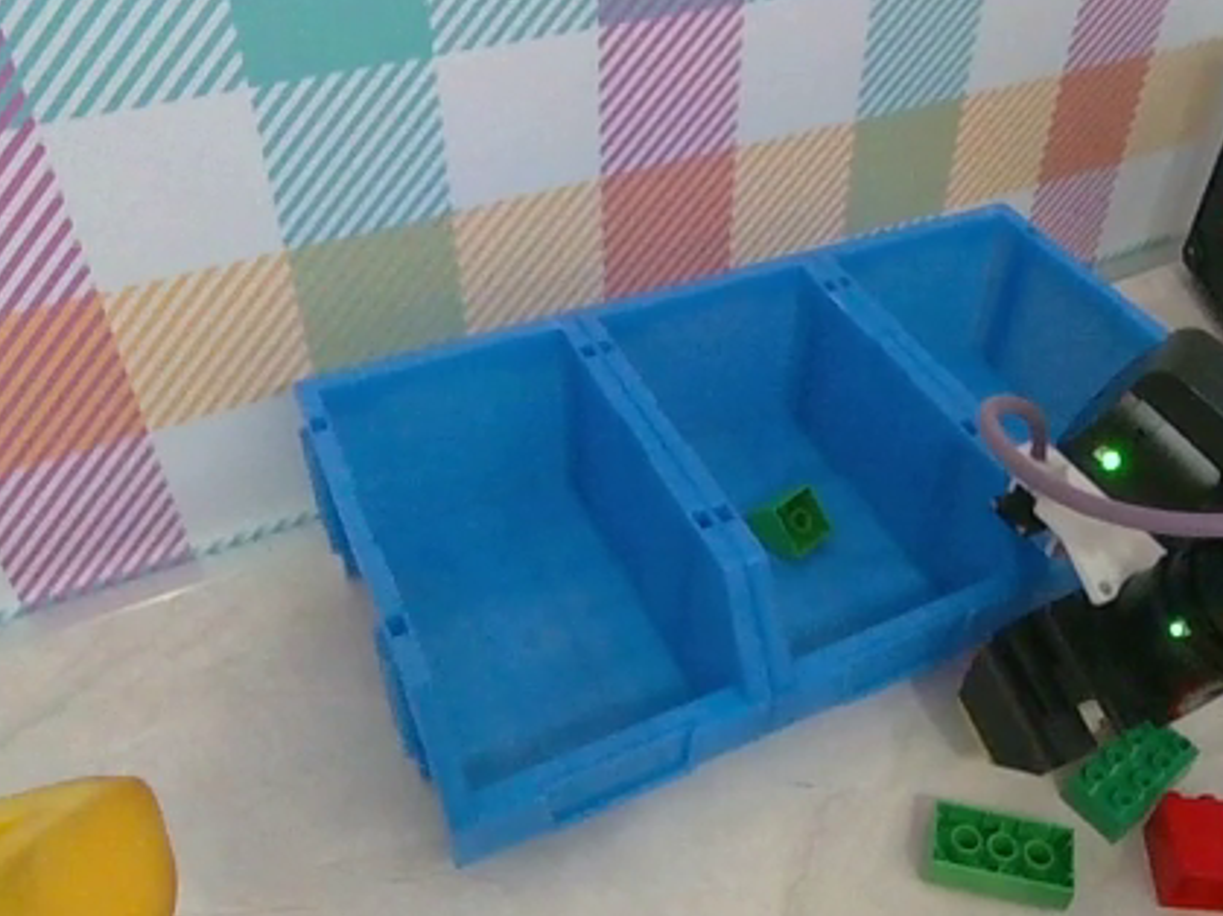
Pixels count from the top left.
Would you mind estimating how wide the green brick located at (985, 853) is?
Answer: 37 mm or so.
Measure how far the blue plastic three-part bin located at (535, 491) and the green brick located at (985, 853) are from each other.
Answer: They're about 322 mm apart.
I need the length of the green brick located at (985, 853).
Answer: I'd put the green brick located at (985, 853) at 66 mm.
